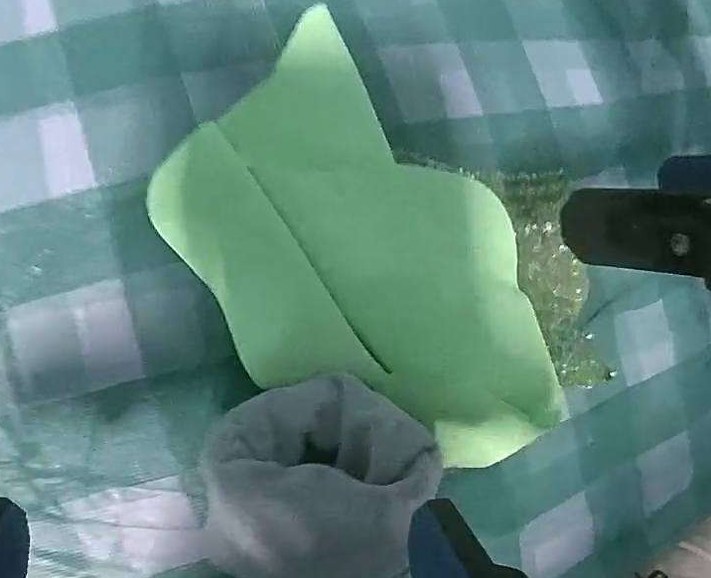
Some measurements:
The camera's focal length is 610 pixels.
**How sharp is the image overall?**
Somewhat soft and grainy

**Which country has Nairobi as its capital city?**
Nairobi is the capital of Kenya.

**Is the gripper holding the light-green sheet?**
No, the light-green sheet is lying on the surface and is not gripped.

**Ranking point (625,197) and point (296,108) by distance from the camera, which comes out farther?**
Point (296,108)

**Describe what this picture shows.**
A light-green, leaf-like sheet and a rolled grey fabric item lie on a green-and-white checked covering, with dark gripper parts at the edges of the view.

**What's the distance to the light-green cloth @ (347,260) from the camera position?**
Roughly 0.172 m

